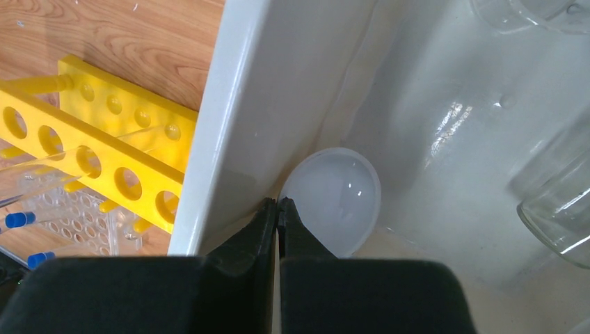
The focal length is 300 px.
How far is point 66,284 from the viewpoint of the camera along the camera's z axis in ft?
0.104

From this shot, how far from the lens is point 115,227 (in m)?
0.315

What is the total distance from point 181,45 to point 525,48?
230 millimetres

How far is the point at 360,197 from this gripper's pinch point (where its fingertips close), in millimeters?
50

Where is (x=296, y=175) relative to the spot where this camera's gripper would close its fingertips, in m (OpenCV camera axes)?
(0.008, -0.014, 0.006)

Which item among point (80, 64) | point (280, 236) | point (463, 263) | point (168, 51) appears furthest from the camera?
point (80, 64)

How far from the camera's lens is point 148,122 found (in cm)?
25.8

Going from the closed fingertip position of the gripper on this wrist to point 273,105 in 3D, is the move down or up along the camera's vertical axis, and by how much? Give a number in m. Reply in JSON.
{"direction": "up", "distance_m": 0.041}

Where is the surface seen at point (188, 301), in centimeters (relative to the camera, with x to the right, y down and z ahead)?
(-1.1, 1.4, 3.1)

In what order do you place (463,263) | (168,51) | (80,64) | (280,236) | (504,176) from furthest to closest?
1. (80,64)
2. (168,51)
3. (463,263)
4. (504,176)
5. (280,236)

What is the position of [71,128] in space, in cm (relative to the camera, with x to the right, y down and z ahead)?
(-13.5, -2.3, 18.1)

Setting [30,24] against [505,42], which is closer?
[505,42]

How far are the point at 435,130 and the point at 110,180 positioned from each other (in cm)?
20.8

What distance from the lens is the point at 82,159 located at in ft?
0.620

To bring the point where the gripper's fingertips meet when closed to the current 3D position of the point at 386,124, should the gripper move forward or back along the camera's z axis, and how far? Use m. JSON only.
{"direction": "forward", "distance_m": 0.053}

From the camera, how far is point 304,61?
0.115 m

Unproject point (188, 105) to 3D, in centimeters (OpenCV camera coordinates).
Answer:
(-8.8, -5.1, 25.4)

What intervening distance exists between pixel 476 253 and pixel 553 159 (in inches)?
3.11

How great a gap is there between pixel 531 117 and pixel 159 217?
22.6 centimetres

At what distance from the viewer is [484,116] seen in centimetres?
18.1

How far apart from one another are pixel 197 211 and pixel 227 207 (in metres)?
0.014

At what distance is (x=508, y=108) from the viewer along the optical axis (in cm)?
17.5

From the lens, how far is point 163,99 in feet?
0.833

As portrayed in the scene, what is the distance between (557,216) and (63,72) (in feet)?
1.323

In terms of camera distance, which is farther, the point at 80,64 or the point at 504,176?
the point at 80,64

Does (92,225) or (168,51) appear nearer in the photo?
(168,51)

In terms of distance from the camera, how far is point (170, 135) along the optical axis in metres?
0.256
